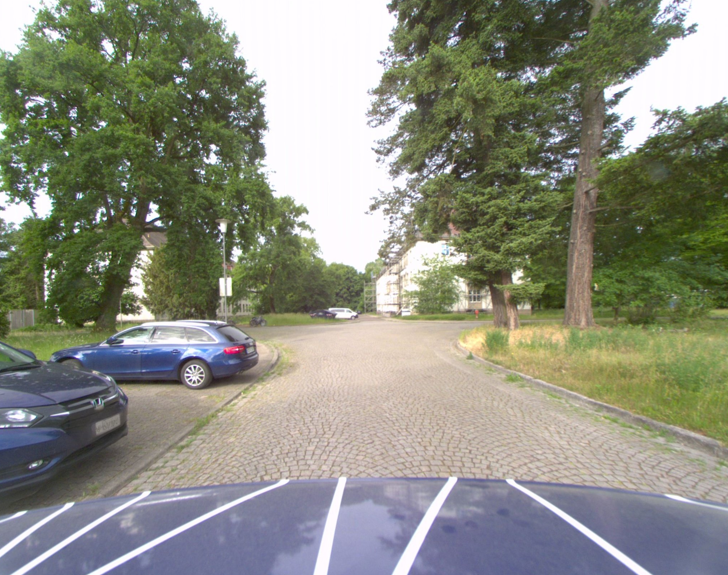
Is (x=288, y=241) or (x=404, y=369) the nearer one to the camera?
(x=404, y=369)

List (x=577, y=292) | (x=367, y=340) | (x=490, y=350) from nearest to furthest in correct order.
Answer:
(x=490, y=350), (x=577, y=292), (x=367, y=340)

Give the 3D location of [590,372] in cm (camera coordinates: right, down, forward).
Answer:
(446, 170, 667)

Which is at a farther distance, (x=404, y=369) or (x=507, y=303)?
(x=507, y=303)

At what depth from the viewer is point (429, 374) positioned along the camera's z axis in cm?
842

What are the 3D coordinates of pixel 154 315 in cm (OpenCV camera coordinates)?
(-3188, 427, 4745)

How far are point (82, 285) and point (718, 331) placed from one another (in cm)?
3250

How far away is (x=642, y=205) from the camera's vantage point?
11.9 meters

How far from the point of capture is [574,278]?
47.2 feet

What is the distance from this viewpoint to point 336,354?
12.4 m

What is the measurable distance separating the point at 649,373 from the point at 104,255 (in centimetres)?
2360

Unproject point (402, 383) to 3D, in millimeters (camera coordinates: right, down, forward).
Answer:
(856, 2201, 7339)

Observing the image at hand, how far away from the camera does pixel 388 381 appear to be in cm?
774

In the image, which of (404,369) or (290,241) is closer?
(404,369)

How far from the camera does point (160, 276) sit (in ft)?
136

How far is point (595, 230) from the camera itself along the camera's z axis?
1683 cm

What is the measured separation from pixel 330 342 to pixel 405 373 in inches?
337

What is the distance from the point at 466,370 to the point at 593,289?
8.64 meters

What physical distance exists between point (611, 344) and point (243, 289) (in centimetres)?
5157

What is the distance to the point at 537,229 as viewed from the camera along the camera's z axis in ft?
44.8

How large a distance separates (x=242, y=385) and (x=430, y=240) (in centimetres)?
1138

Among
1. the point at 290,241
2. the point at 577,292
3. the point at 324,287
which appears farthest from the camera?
the point at 324,287

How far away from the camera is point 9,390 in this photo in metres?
2.92
